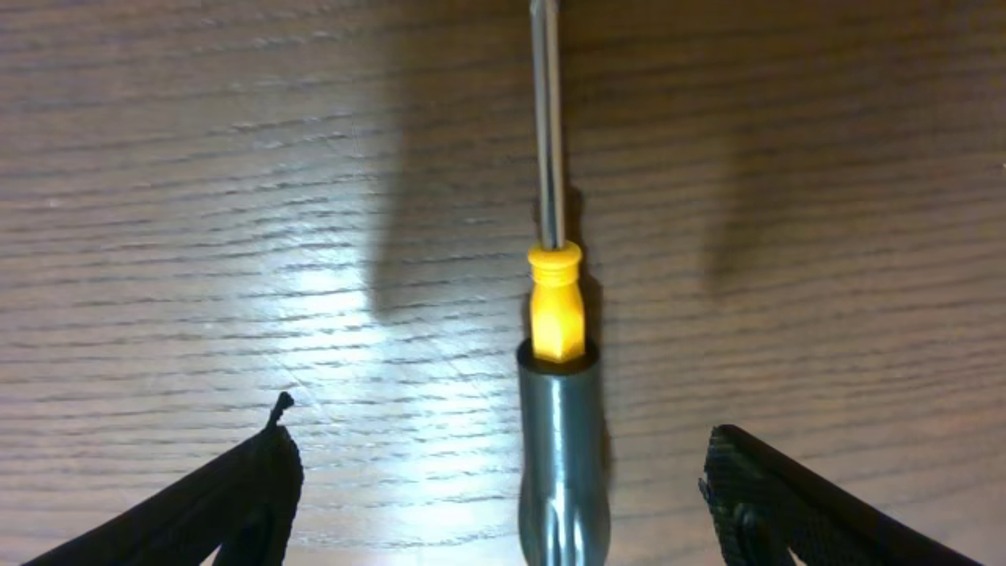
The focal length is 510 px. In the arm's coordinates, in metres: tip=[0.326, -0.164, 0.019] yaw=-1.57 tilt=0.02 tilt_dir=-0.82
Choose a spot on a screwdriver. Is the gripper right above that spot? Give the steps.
Screwdriver: at (563, 485)
Spot straight below the gripper: (496, 368)
Offset right in the picture ≈ 0.016 m
Offset up in the picture ≈ -0.020 m
Picture right, in the arm's axes = (cos(yaw), sin(yaw)) = (cos(-1.57), sin(-1.57)) = (0.001, -1.000)
Picture up, in the arm's axes = (-sin(yaw), cos(yaw)) = (1.000, 0.001)
Move = offset right × picture right + offset up × picture up = 0.016 × (0.001, -1.000) + (-0.020) × (1.000, 0.001) = (-0.020, -0.016) m
New position = tip + move = (0.326, -0.164) + (-0.020, -0.016) = (0.306, -0.180) m
Length of the move = √((-0.020)² + (-0.016)²) = 0.026 m
Lined up (within 0.02 m)? 0.026 ≥ 0.02, so no
